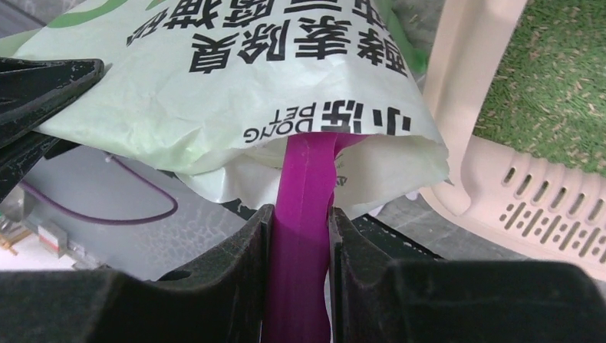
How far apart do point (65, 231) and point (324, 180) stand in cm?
84.0

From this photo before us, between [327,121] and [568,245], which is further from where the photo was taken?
[568,245]

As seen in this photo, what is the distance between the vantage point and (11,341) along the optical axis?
3.1cm

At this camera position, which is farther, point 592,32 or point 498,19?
point 592,32

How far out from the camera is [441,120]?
0.730 ft

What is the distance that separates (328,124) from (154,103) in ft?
0.24

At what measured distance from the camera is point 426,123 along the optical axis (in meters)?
0.13

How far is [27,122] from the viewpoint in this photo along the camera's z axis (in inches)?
5.68

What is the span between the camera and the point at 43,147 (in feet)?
0.51

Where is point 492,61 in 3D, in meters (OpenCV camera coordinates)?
(0.100, -0.058, 0.170)

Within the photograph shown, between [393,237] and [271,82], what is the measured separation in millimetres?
319

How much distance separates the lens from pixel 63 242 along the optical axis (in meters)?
0.77

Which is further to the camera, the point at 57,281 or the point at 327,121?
the point at 327,121

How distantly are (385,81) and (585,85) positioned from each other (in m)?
0.23

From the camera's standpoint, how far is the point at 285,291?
109 mm

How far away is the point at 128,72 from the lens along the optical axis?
0.15 m

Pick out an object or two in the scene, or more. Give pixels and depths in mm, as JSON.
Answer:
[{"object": "magenta scoop", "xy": [304, 182], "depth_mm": 132}]

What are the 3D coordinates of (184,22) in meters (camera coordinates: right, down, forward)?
(-0.057, -0.072, 0.163)
